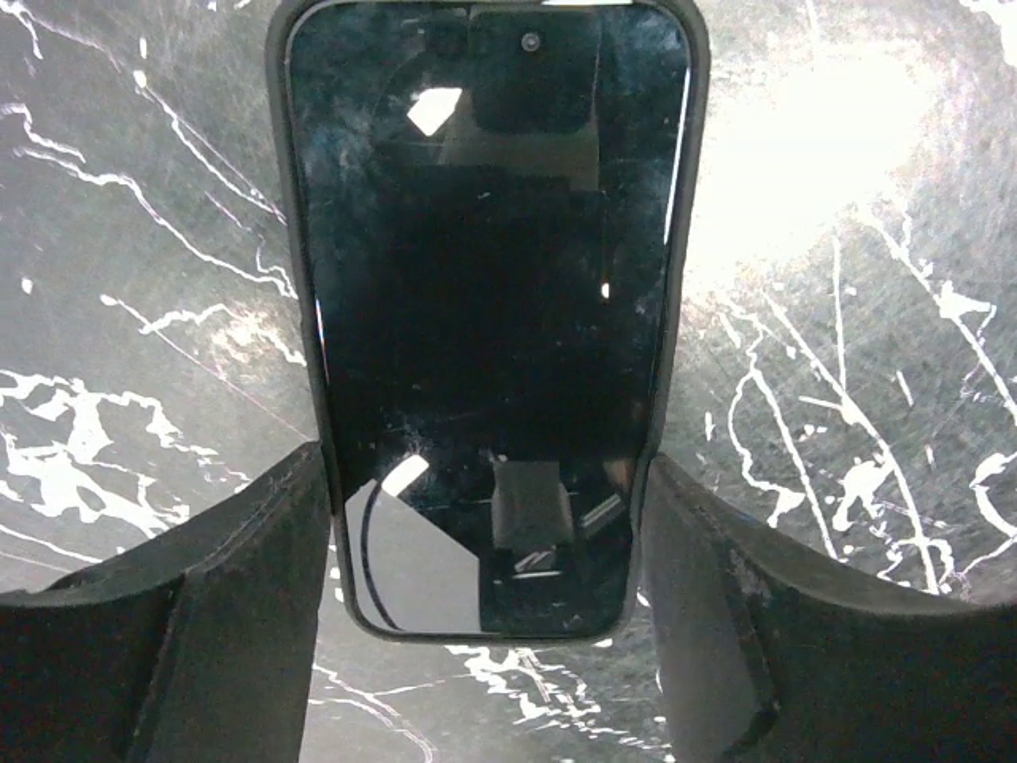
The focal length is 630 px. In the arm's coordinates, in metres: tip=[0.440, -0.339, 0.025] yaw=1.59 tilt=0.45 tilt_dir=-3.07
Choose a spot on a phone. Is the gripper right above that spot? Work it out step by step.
Phone: pixel (488, 159)
Where the gripper would land: (489, 462)
Offset right in the image ≈ -0.001 m
Offset up in the image ≈ 0.069 m
Image right, in the arm's axes = (cos(yaw), sin(yaw)) = (cos(1.59), sin(1.59)) = (-0.019, 1.000)
Image up, in the arm's axes = (-sin(yaw), cos(yaw)) = (-1.000, -0.019)
Move = offset right × image right + offset up × image up = -0.001 × (-0.019, 1.000) + 0.069 × (-1.000, -0.019) = (-0.069, -0.002) m
Target = tip + move = (0.440, -0.339) + (-0.069, -0.002) = (0.371, -0.341) m
Length of the move = √((-0.069)² + (-0.002)²) = 0.069 m
Lined up (within 0.02 m)? 0.069 ≥ 0.02, so no
